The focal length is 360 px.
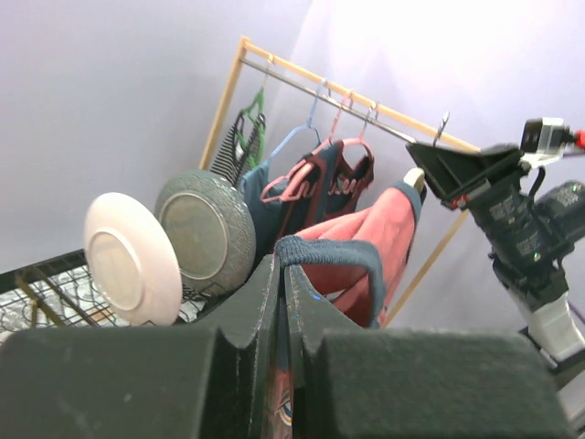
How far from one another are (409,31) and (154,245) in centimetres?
75.5

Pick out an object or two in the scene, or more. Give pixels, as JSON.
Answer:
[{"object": "navy shoulder strap", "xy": [353, 251]}]

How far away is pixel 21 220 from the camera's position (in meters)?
0.749

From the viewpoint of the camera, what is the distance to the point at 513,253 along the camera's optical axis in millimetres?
441

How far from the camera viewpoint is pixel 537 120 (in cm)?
41.8

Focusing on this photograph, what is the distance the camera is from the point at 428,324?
0.893 m

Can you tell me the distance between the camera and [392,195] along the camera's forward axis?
14.91 inches

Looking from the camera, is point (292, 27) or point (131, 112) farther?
point (292, 27)

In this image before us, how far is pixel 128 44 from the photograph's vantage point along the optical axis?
719 mm

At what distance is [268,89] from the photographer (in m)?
1.048

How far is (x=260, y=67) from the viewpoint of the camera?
0.807 meters

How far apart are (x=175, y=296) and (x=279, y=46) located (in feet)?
2.772

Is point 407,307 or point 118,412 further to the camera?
point 407,307

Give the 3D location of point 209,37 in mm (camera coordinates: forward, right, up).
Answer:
(848, -180, 440)

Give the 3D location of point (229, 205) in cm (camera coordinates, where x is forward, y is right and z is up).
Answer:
(54.3, -8.4, 2.7)

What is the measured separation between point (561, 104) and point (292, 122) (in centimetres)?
64.2

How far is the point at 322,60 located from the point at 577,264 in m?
0.750

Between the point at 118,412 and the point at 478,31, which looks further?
the point at 478,31
